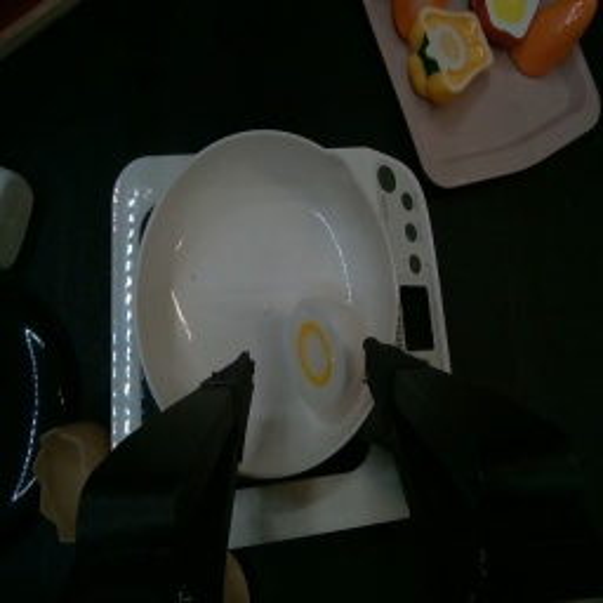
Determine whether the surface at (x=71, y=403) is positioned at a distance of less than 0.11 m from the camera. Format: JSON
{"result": false}
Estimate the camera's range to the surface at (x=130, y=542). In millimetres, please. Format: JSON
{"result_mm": 68}
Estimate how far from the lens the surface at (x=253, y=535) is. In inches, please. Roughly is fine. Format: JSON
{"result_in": 7}
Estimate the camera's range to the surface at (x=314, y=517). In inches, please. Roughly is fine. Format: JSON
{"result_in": 7}
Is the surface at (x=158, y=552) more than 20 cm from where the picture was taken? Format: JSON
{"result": false}
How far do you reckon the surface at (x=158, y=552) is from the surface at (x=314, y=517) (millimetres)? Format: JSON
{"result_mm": 119}
